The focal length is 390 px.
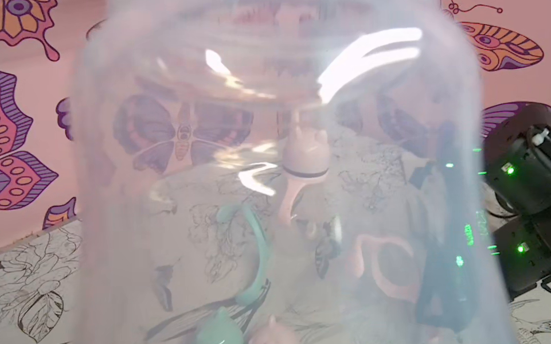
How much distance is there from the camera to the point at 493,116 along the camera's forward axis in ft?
2.25

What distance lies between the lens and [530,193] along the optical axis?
0.29m

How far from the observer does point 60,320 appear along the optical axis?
457 millimetres

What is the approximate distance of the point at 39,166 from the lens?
571mm

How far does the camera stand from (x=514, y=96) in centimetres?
65.0

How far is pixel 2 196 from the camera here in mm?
550

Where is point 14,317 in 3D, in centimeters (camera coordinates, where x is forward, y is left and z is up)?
(45.9, 29.2, -15.7)

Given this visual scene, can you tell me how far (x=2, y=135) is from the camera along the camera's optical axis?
0.53m

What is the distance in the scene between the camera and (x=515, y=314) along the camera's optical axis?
45.9cm

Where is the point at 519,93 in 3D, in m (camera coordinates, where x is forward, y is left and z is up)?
(0.642, -0.428, 0.127)

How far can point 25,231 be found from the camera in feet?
1.92
